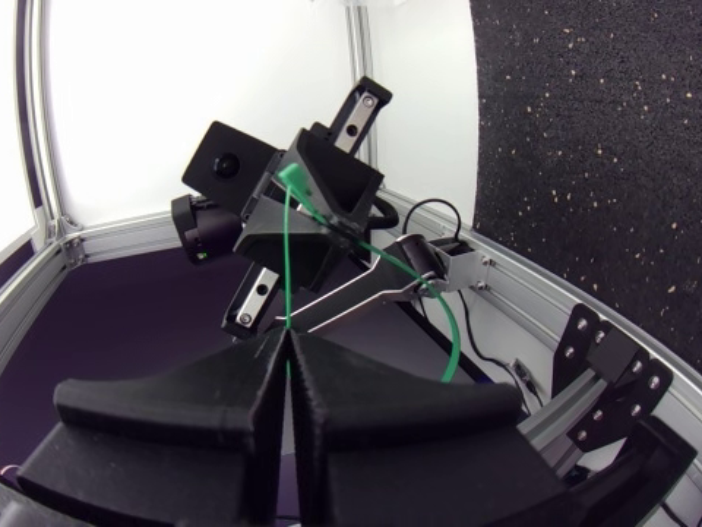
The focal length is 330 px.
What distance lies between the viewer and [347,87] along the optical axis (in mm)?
706

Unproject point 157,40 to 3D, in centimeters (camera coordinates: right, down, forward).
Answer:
(-38.3, -47.0, 49.0)

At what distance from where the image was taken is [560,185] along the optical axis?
0.34m

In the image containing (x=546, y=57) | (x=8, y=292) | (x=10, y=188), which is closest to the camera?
(x=546, y=57)

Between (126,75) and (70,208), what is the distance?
328 millimetres

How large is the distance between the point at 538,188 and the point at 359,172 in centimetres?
31.8

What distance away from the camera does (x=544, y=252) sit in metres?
0.38

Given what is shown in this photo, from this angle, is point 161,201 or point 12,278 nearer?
point 12,278

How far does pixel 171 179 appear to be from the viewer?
0.63 metres

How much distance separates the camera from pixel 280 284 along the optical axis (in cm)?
17.9

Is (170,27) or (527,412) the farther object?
(170,27)

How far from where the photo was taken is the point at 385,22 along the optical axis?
1.873 feet

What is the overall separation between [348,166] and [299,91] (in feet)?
2.03

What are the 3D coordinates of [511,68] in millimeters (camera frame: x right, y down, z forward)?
(222, -245, 344)

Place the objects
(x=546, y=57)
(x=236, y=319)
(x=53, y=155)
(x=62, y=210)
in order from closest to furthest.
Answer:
(x=236, y=319) < (x=546, y=57) < (x=53, y=155) < (x=62, y=210)

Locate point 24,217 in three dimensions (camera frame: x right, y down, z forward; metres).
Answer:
(-0.639, -0.085, 0.414)

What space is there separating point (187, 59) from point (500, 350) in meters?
0.81

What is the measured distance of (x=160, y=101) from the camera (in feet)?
1.81

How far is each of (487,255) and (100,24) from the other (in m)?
0.86

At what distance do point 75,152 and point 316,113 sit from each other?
0.56 meters

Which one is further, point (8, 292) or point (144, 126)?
point (144, 126)

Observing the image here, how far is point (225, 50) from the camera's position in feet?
1.85

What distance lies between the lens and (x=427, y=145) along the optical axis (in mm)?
582
